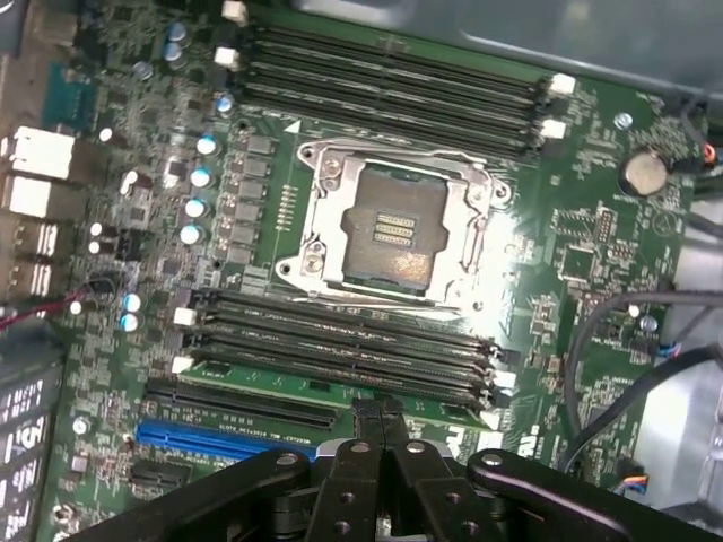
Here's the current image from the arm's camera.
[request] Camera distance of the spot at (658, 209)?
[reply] 21.9 centimetres
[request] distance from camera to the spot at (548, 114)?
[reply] 20.2 centimetres
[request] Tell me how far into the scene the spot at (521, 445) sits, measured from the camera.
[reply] 22.2 centimetres
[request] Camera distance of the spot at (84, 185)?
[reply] 20.3 centimetres
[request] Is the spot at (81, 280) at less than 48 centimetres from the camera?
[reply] Yes
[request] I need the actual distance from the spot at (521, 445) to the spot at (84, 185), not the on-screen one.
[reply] 24.4 centimetres
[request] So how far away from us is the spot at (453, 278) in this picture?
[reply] 21.2 centimetres
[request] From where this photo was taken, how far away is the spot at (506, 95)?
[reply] 21.1 centimetres
